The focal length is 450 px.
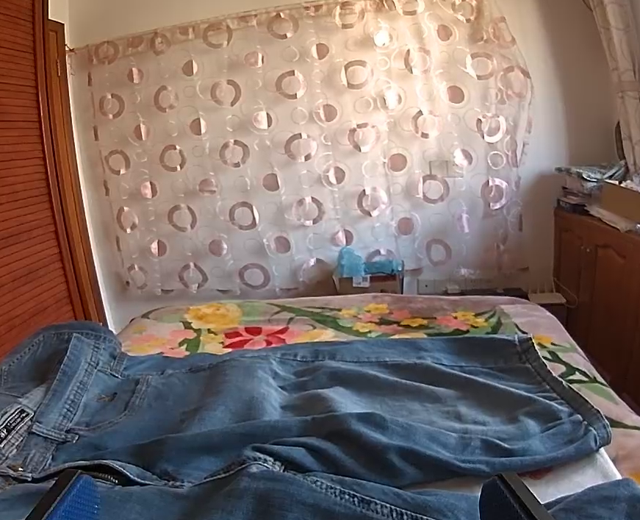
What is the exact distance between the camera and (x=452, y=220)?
203.3 centimetres

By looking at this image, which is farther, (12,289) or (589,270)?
(589,270)

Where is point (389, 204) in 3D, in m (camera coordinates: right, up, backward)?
(0.312, 0.258, -2.086)

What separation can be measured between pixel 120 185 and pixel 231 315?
122.7 cm

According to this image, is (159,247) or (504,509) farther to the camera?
(159,247)

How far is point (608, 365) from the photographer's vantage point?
1516mm

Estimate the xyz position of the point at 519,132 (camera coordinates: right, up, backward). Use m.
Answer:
(0.905, 0.613, -1.938)

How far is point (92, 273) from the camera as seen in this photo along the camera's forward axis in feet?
7.151

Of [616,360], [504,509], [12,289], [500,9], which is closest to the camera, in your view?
[504,509]

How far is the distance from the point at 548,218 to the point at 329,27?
132.3 centimetres

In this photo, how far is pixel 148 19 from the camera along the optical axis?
2038mm

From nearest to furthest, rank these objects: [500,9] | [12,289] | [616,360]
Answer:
[12,289] < [616,360] < [500,9]

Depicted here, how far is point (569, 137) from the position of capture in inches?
75.75

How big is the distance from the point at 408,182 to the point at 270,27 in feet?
3.184

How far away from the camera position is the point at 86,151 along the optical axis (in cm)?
214.8

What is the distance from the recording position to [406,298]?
4.704ft

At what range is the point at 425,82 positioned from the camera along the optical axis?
1.966 m

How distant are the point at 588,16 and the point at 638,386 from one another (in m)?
1.753

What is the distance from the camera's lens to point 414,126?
2006 millimetres

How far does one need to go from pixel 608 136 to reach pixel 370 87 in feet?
3.852

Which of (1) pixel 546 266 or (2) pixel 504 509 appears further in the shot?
(1) pixel 546 266

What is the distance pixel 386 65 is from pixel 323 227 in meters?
0.817

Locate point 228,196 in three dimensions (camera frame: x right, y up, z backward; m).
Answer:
(-0.419, 0.303, -2.133)
